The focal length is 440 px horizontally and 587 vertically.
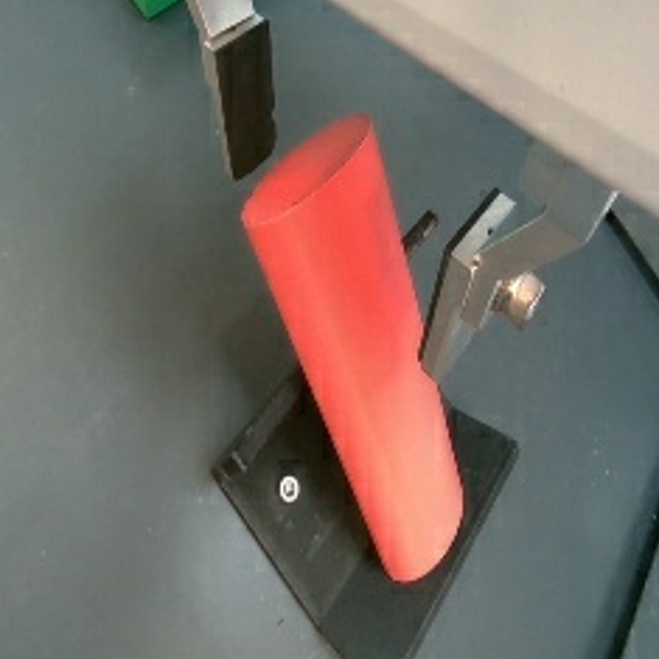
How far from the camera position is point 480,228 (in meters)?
0.113

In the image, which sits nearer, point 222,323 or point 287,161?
point 287,161

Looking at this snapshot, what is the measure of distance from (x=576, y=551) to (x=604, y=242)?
0.604 ft

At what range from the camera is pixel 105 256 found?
21.6 cm

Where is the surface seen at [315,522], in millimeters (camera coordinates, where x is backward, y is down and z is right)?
(-219, 73, -7)

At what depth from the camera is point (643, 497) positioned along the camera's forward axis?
0.310m

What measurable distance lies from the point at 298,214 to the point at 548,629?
250mm

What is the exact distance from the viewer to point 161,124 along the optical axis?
0.241 metres

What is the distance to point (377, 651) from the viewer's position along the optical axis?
0.195 m

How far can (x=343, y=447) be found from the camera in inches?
6.84

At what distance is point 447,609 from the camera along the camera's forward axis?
24.2 centimetres

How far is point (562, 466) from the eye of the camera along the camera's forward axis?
29.0 cm

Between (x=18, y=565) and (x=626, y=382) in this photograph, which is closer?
(x=18, y=565)

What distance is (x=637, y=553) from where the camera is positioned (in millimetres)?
298

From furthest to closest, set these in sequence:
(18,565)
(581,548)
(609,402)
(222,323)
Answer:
(609,402)
(581,548)
(222,323)
(18,565)

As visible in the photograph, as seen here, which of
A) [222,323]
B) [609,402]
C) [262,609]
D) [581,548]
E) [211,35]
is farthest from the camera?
[609,402]

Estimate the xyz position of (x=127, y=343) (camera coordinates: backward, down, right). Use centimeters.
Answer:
(-21.1, 0.5, -9.9)

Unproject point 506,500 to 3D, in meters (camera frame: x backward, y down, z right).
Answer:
(-0.270, 0.078, 0.108)

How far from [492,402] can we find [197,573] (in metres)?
0.190

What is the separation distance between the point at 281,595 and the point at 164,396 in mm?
93

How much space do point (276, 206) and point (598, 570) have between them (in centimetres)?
28.1

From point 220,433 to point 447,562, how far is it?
0.392ft

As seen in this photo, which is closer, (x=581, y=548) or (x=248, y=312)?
(x=248, y=312)
